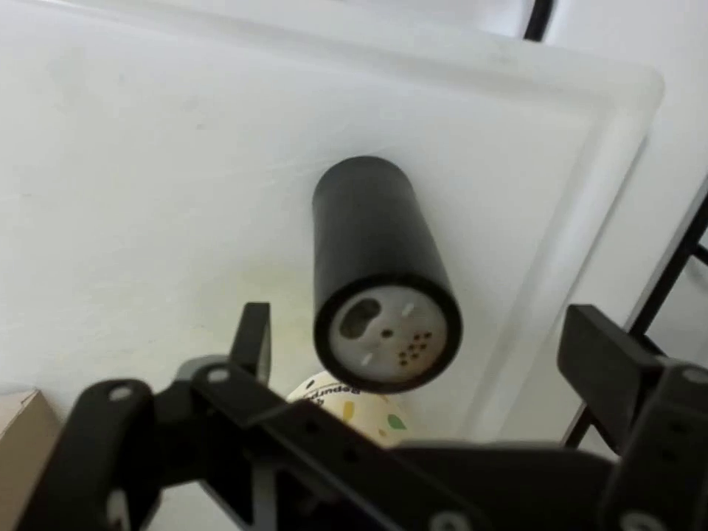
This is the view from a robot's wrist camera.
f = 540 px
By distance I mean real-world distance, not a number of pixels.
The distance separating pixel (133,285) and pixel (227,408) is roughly 6 inches.
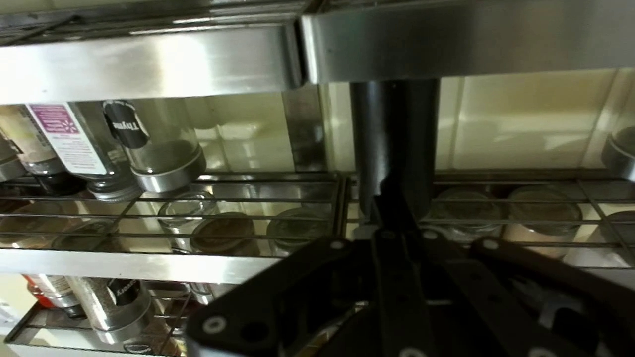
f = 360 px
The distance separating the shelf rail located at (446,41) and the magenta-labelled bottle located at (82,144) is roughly 8 inches.
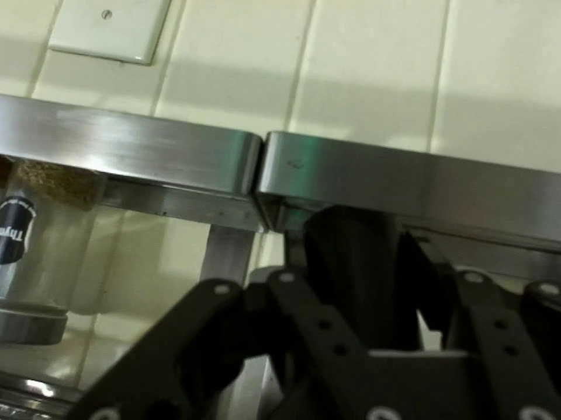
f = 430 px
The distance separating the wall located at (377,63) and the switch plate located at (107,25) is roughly 7 inches.
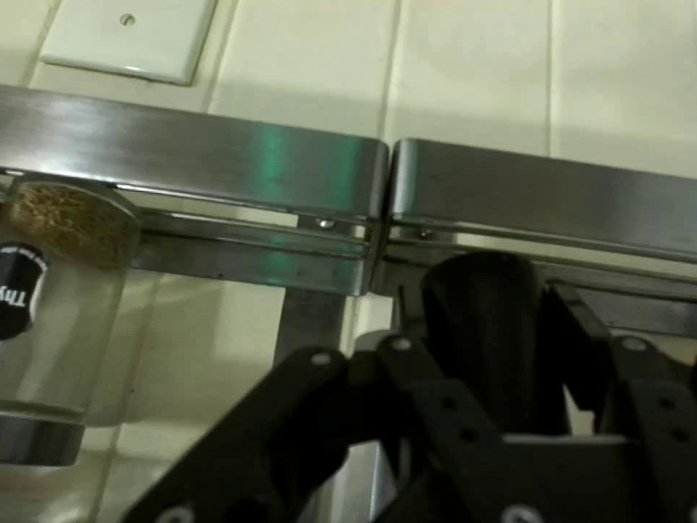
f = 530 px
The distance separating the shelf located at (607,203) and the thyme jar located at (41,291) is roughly 7 inches.
